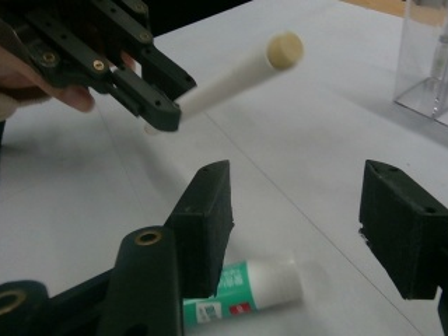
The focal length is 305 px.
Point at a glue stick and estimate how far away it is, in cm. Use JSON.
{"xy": [244, 295], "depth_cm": 15.2}
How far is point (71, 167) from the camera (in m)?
0.287
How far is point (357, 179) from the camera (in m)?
0.222
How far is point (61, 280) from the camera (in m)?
0.200
